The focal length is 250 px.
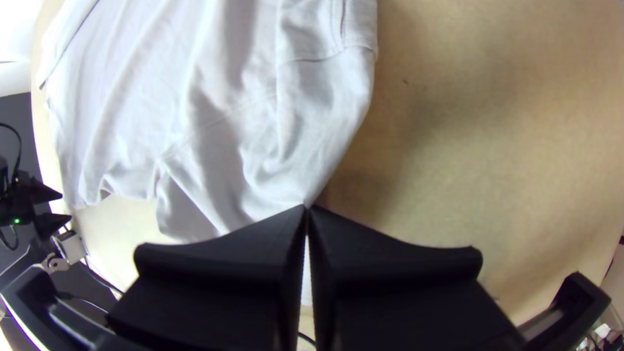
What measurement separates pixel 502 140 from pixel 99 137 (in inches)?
14.61

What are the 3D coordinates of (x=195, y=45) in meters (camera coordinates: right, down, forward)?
(-0.085, -0.092, 0.148)

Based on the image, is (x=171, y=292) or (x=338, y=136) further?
(x=338, y=136)

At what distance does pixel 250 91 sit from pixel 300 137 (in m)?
0.048

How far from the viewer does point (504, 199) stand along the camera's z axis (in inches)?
5.29

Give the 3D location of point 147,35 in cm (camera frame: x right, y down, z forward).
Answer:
(-15.3, -12.4, 16.3)

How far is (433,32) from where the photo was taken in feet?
0.380

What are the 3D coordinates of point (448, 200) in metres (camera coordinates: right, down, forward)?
(0.089, 0.019, 0.146)

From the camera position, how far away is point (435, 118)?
133 mm

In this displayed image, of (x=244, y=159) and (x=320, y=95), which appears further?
(x=244, y=159)

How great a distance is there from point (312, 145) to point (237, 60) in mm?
75

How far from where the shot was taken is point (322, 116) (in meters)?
0.128

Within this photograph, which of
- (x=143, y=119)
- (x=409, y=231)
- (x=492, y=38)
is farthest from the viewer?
(x=143, y=119)

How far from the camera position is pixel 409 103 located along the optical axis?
0.440 ft

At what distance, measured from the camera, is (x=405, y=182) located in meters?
0.150

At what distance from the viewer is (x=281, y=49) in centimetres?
12.7

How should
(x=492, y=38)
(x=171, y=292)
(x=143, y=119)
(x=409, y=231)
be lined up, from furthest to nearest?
1. (x=143, y=119)
2. (x=409, y=231)
3. (x=492, y=38)
4. (x=171, y=292)

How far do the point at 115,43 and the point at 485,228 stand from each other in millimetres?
385

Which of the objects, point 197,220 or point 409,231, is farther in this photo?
point 197,220

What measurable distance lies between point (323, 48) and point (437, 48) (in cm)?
6.8

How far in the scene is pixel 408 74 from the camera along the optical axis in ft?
0.423

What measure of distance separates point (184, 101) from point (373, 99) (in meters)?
0.130

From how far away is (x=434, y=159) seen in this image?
14.1cm
